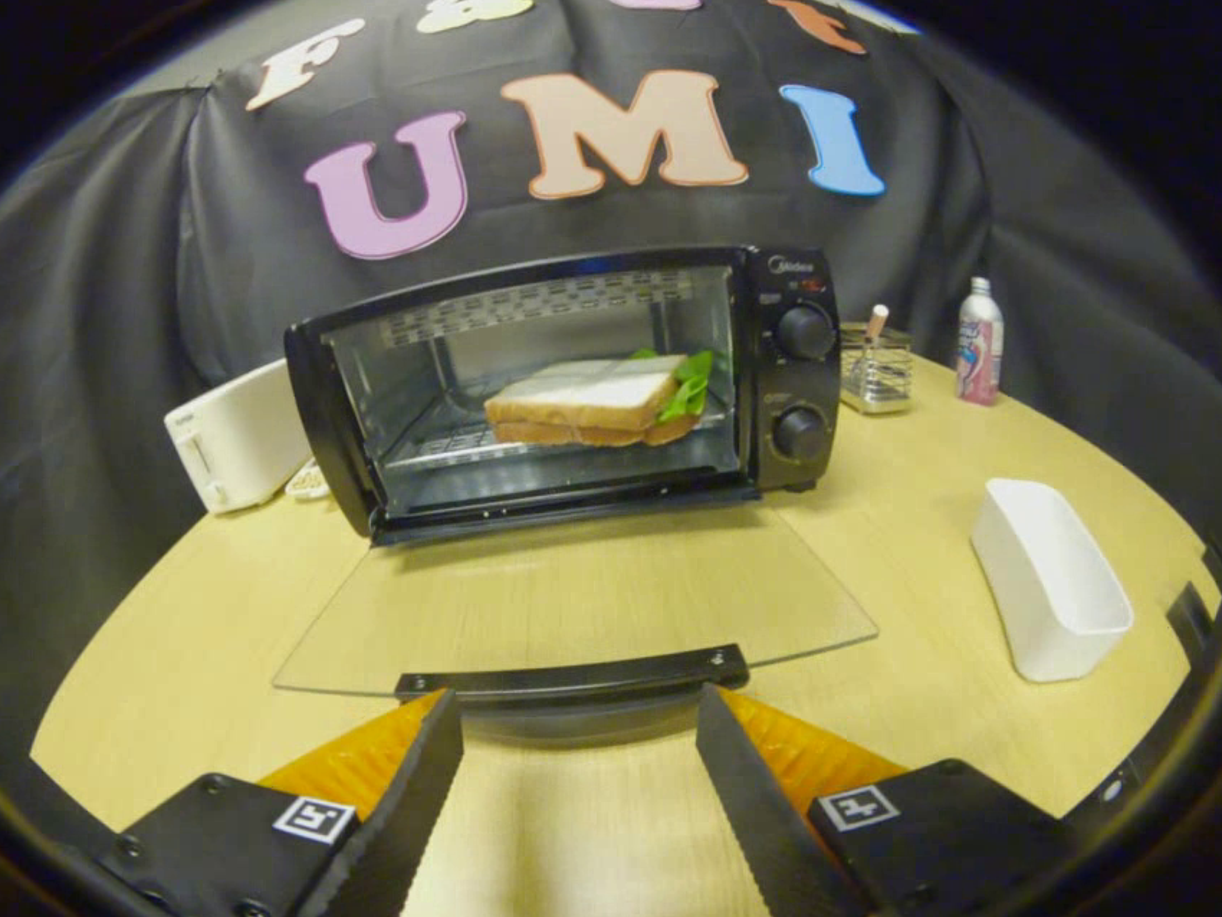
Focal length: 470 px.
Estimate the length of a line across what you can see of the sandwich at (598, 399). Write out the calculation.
Actual size ≈ 13.6 cm
Endpoints: (484, 404), (704, 396)
Size in pixels = √((704 - 484)² + (404 - 396)²) = 220 px
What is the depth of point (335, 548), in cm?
35.4
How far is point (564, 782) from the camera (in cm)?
16.0
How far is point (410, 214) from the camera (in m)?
0.551
